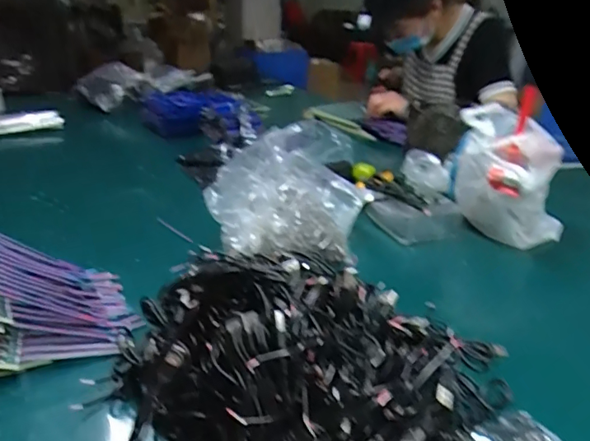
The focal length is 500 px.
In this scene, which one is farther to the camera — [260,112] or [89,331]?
[260,112]

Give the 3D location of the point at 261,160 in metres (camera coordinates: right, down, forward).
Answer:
(-0.062, -0.113, 0.934)

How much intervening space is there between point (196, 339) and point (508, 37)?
3.601 ft

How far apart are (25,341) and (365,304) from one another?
0.315m

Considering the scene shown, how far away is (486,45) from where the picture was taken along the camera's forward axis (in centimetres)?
120.1

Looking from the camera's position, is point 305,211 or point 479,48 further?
point 479,48

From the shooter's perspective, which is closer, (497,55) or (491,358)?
(491,358)

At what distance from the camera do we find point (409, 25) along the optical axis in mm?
1220

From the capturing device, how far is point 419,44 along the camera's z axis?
126.8 centimetres

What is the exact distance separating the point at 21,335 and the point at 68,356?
0.153 feet

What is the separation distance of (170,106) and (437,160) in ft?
2.225

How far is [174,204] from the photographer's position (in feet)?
3.181

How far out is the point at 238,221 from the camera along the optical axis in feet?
2.000

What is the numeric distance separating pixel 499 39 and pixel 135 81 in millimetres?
1049

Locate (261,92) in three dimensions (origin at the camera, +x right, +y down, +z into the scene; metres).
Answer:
(-0.120, -0.462, 1.800)

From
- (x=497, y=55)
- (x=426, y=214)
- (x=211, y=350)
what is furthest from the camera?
(x=497, y=55)

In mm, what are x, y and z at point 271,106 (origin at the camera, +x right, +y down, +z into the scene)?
(-66, -322, 1411)

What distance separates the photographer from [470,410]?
425mm

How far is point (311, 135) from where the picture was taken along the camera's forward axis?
3.448ft

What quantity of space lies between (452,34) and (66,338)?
118.6 cm

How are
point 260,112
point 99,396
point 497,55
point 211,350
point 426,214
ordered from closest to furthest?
point 211,350
point 99,396
point 426,214
point 497,55
point 260,112

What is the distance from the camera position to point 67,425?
401 millimetres

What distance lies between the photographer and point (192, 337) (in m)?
0.387
